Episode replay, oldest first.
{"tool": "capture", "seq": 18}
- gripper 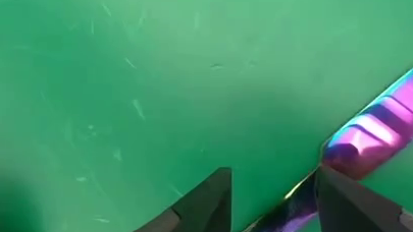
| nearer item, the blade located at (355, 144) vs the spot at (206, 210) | spot at (206, 210) |
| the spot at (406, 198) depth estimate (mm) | 112 |
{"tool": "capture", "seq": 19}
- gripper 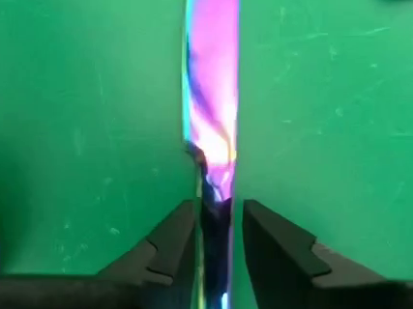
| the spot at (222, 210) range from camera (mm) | 106 |
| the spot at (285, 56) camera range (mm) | 120 |
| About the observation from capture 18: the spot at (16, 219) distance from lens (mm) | 142 |
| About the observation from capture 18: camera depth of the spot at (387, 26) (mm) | 113 |
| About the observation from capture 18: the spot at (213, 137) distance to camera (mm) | 126 |
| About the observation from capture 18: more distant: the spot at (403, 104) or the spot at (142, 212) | spot at (142, 212) |
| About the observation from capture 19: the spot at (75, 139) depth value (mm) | 107 |
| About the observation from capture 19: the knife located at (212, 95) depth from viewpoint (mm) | 109 |
